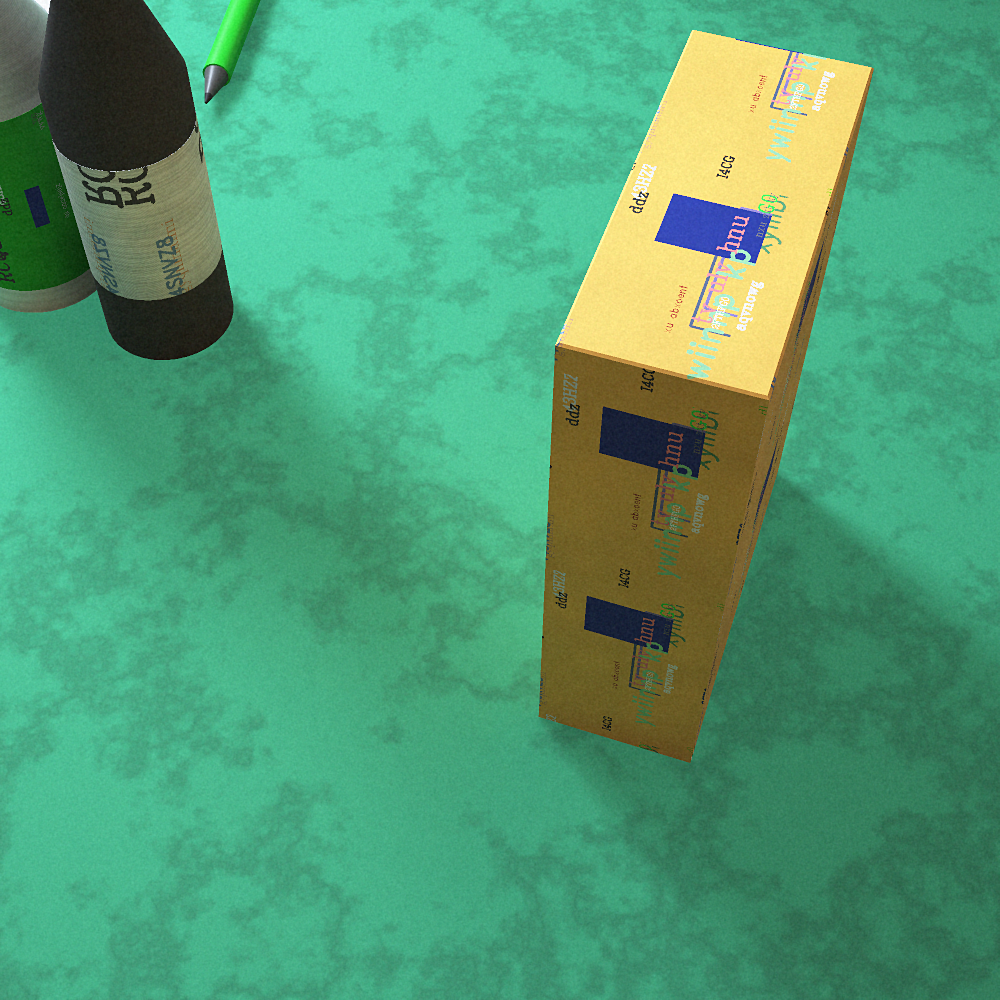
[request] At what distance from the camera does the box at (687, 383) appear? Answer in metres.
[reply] 0.430 m
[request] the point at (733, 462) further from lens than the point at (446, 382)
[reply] No
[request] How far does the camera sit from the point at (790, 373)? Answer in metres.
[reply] 0.520 m
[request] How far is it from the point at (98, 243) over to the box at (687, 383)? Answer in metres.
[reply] 0.337 m
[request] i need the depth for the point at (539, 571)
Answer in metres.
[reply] 0.652 m
